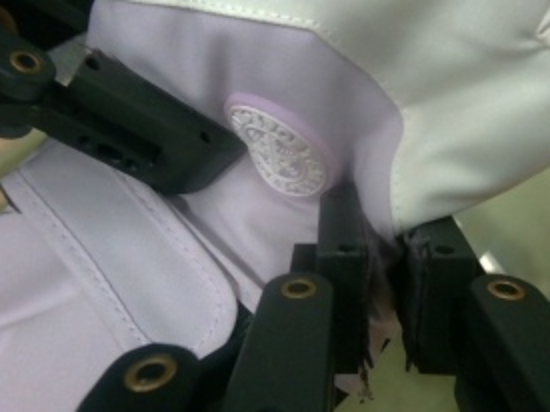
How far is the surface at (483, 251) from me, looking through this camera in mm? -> Somewhere near 210 mm.
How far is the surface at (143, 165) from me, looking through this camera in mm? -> Somewhere near 90 mm.
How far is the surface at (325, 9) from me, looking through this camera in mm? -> Somewhere near 76 mm.
